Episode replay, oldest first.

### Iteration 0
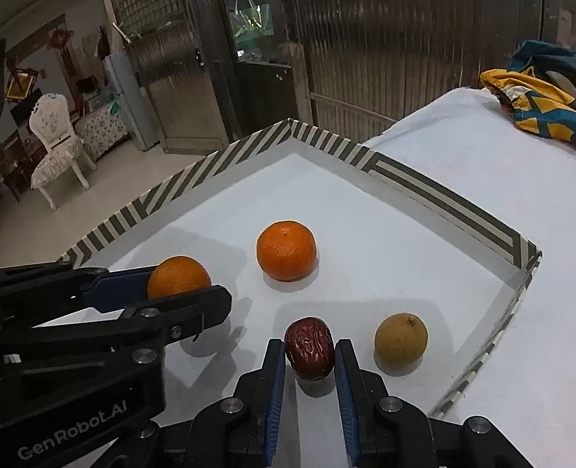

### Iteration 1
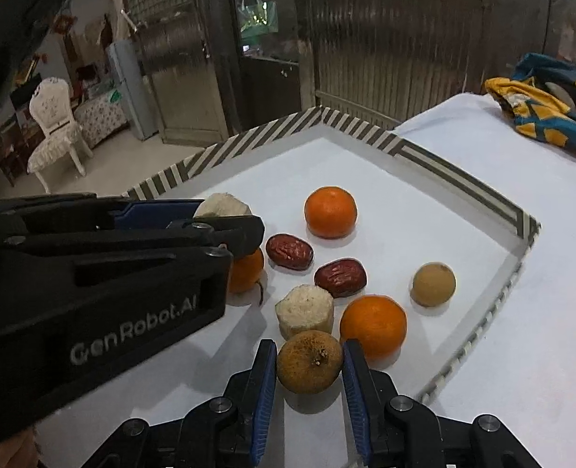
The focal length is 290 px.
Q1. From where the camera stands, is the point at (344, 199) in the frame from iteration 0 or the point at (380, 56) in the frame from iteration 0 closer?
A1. The point at (344, 199) in the frame from iteration 0

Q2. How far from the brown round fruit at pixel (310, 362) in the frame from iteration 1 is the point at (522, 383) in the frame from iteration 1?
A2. 126 mm

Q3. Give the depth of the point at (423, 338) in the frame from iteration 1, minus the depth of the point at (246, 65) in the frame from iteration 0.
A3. -1339 mm

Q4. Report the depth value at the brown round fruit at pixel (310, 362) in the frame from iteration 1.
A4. 103 mm

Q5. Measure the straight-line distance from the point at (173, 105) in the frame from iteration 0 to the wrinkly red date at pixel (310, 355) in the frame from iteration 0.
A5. 2232 mm

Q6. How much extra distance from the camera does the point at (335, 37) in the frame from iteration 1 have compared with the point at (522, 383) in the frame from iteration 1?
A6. 700 mm

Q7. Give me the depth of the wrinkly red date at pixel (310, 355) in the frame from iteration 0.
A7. 111 mm

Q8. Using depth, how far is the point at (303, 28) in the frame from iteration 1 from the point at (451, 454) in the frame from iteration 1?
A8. 1173 mm

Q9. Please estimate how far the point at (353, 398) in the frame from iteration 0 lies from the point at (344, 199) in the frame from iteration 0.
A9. 159 mm

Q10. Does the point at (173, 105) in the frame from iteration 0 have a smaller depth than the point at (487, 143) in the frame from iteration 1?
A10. Nope

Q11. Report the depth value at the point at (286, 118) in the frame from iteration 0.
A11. 1469 mm

